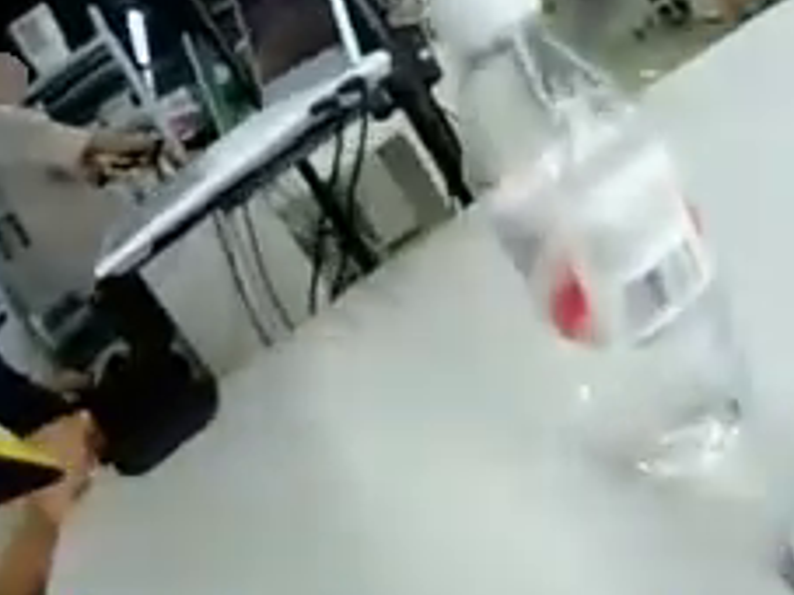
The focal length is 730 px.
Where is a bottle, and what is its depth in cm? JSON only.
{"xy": [578, 187], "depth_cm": 19.3}
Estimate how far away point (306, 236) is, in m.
1.914
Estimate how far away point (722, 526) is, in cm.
21.1
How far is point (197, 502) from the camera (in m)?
0.426
